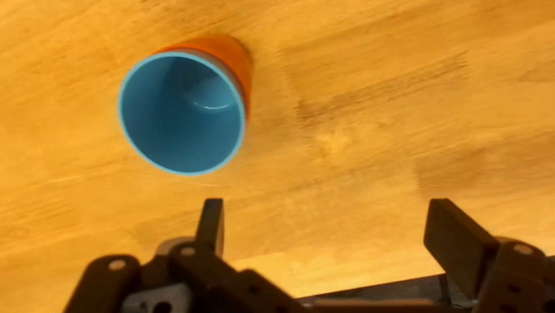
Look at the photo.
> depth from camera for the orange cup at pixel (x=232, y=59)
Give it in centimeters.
~25.9 centimetres
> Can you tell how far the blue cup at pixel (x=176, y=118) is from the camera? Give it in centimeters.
~29.2 centimetres
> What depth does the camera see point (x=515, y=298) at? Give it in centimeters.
~9.0 centimetres
